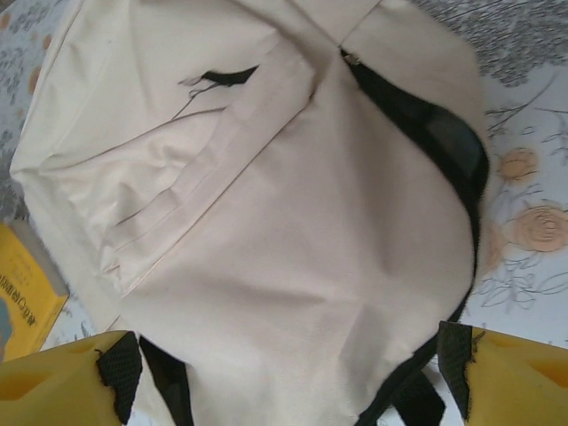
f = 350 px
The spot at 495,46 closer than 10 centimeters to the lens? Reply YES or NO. NO
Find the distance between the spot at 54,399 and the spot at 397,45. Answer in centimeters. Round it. 26 centimeters
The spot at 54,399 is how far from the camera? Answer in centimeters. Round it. 6 centimeters
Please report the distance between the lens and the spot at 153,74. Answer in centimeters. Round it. 28 centimeters
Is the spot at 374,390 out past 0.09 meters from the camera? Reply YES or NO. YES
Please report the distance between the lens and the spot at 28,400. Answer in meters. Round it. 0.06 meters
